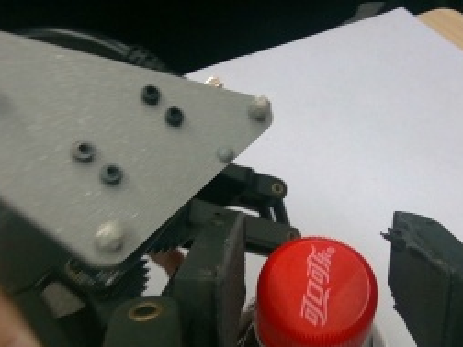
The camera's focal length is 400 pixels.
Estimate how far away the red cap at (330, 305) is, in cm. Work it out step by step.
Actual size ≈ 2.5 cm
Edge pixels: (258, 302), (376, 308)
Size in the image = √((376 - 258)² + (308 - 302)²) = 118 px
Distance = focal length · actual size / size in the image = 400 · 2.5 / 118 = 8.5 cm
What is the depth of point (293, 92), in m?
0.46
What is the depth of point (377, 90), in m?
0.46
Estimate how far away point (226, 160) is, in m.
0.08
